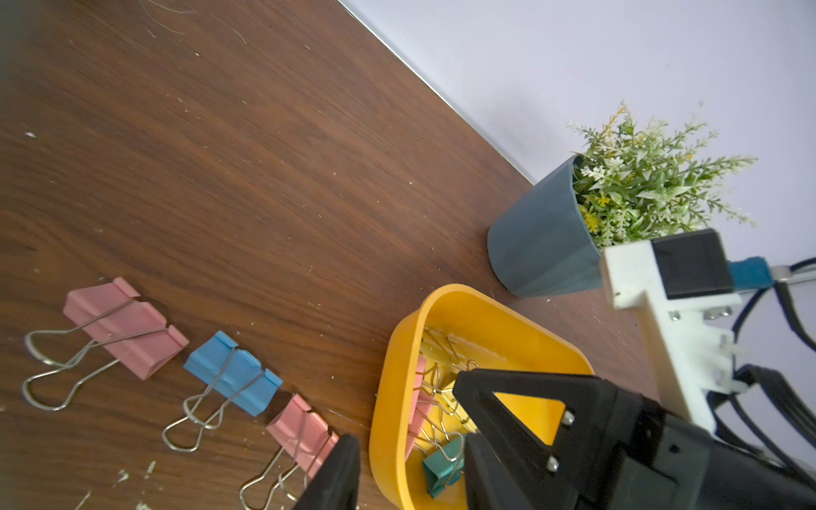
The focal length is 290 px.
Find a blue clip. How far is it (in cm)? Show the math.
Location: (208, 358)
Opposite edges: (200, 347), (271, 399)
Size in pixels = √((271 − 200)² + (399 − 347)²) = 88 px
Real size ≈ 5.1 cm
Depth = focal length × real size / size in pixels = 290 × 5.1 / 88 = 16.8 cm
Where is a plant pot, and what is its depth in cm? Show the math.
Location: (542, 252)
Opposite edges: (530, 190), (553, 294)
Size in pixels = √((553 − 530)² + (294 − 190)²) = 107 px
Real size ≈ 11.3 cm
Depth = focal length × real size / size in pixels = 290 × 11.3 / 107 = 30.6 cm
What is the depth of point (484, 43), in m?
0.372
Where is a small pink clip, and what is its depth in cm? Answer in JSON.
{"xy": [284, 427], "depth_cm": 17.8}
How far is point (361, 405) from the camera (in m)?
0.227
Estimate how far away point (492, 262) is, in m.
0.359
